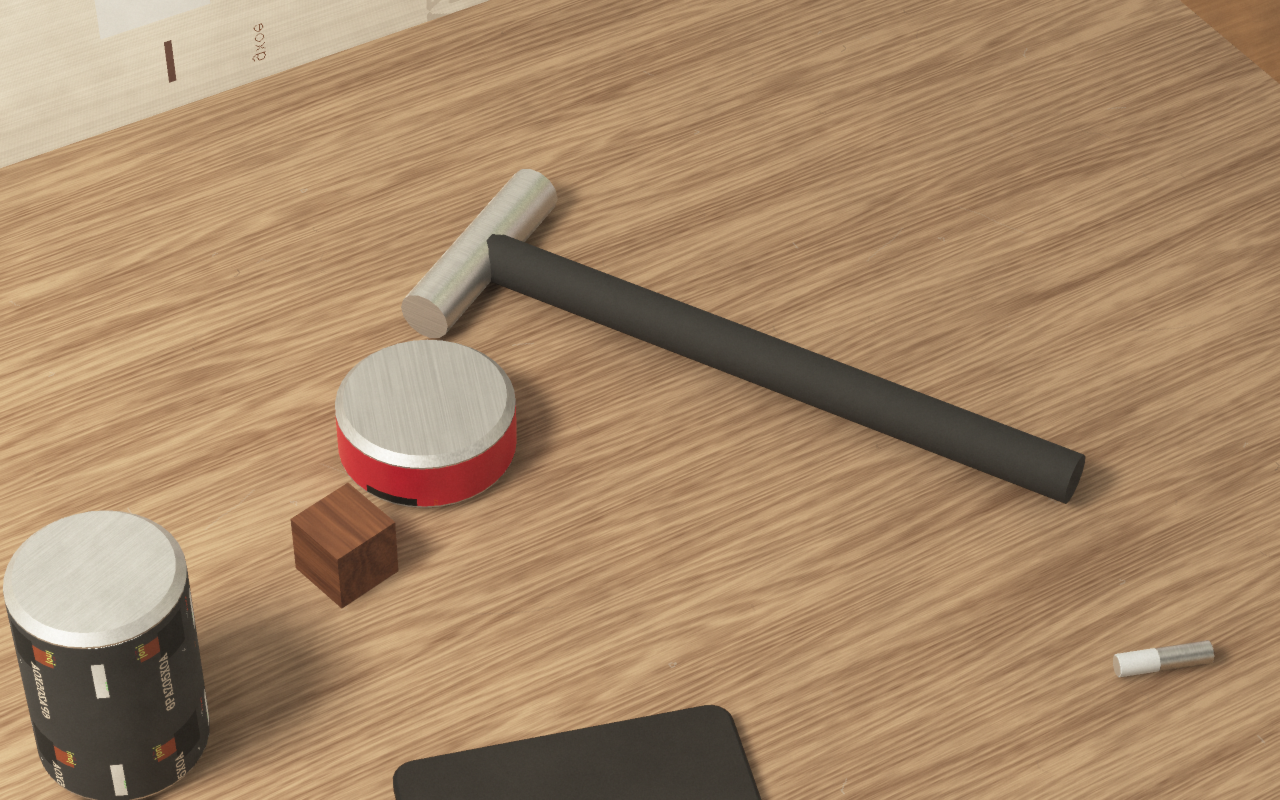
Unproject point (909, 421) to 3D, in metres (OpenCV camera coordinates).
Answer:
(0.128, 0.010, 1.329)

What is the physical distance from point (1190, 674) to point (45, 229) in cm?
62.4

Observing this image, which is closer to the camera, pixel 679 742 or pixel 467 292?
pixel 679 742

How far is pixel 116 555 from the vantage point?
114.1cm

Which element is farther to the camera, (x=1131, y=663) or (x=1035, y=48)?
(x=1035, y=48)

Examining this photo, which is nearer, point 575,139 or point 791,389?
point 791,389

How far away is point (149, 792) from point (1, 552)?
0.17 meters

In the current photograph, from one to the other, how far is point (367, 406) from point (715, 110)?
0.32m

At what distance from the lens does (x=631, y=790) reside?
1.19 metres

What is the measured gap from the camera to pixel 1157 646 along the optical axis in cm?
125.9

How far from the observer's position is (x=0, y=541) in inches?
50.89

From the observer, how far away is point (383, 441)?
129.3cm

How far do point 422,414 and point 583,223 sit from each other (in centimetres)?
19.3

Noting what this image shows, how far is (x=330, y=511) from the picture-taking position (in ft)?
4.15

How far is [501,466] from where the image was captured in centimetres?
131.6

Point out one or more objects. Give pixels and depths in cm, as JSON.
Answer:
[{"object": "cube", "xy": [344, 545], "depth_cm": 125.0}, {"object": "hammer", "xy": [717, 343], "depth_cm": 136.2}]

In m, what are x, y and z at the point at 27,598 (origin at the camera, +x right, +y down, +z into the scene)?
(-0.246, 0.080, 1.124)

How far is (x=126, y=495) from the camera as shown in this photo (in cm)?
131.4
